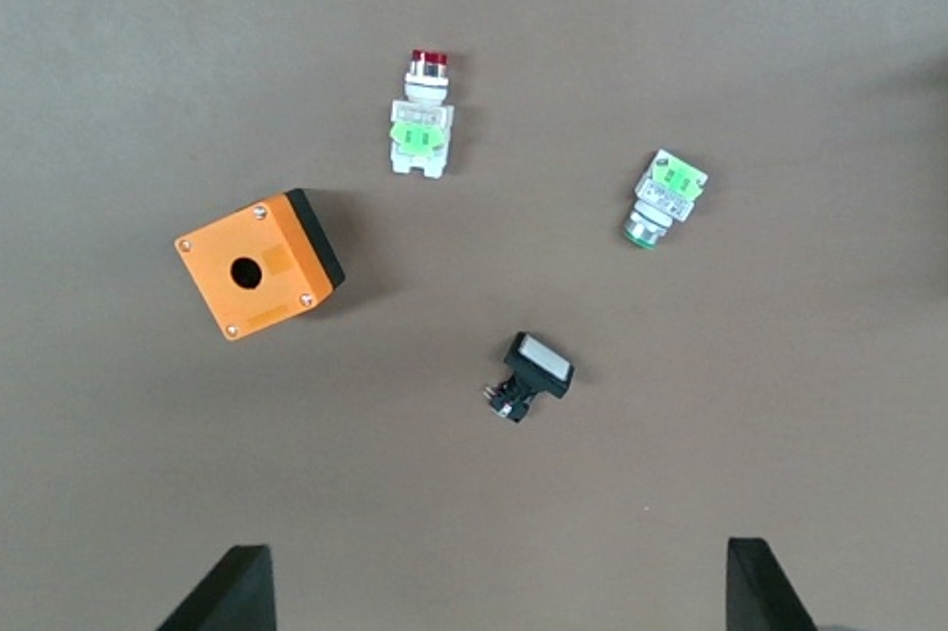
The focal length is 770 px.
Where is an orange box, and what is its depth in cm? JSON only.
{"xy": [262, 264], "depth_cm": 50.3}
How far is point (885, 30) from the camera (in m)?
0.507
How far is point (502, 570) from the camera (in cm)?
62.7
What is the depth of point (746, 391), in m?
0.577
